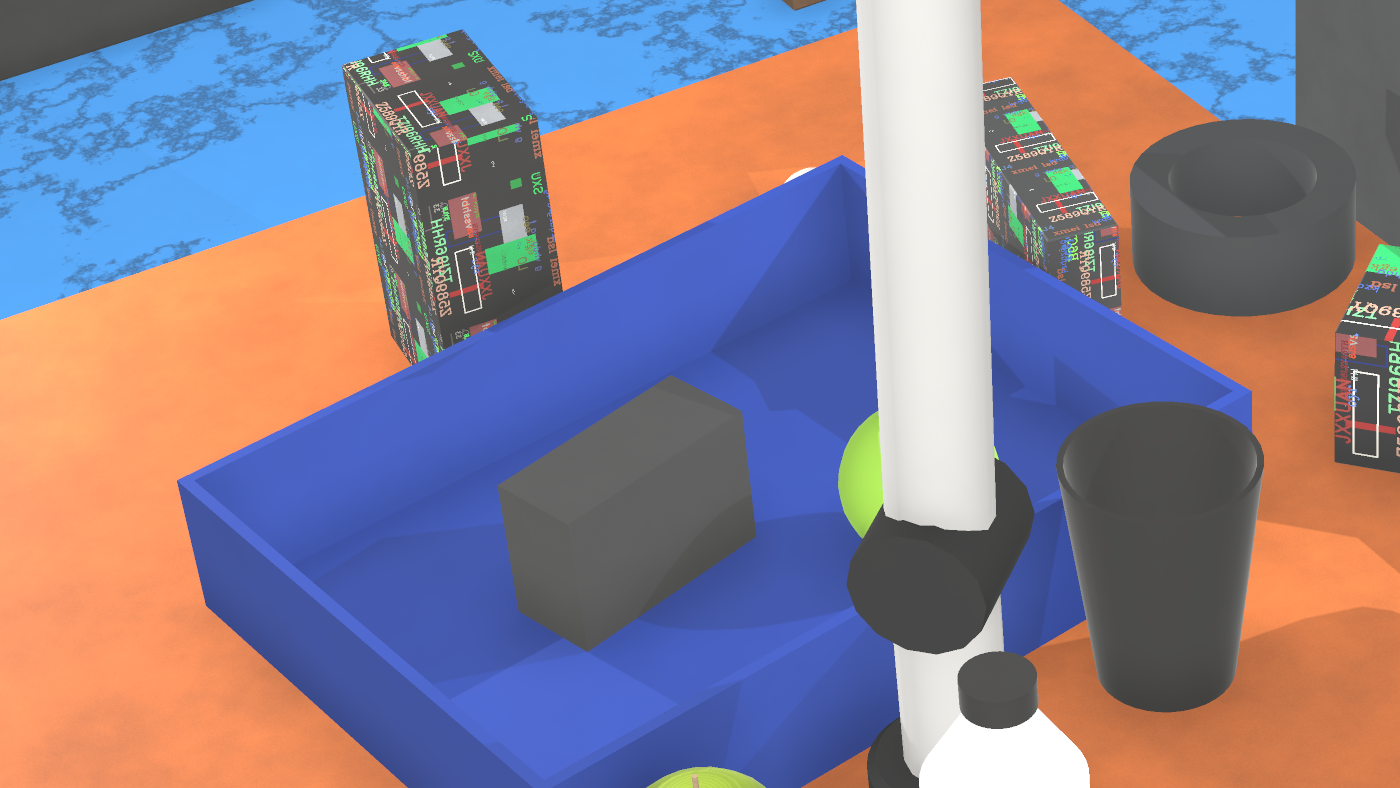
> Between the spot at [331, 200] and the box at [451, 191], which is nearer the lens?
Going with the box at [451, 191].
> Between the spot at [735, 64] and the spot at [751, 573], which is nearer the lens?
Going with the spot at [751, 573].
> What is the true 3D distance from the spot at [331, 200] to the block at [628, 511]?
Straight line: 203 cm.
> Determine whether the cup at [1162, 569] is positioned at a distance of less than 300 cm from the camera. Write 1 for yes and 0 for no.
1
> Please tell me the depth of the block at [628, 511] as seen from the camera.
Depth: 159 cm.
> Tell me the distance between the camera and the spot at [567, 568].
Estimated at 158 cm.
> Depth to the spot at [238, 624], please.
About 164 cm.
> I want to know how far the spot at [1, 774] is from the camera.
158 cm from the camera.
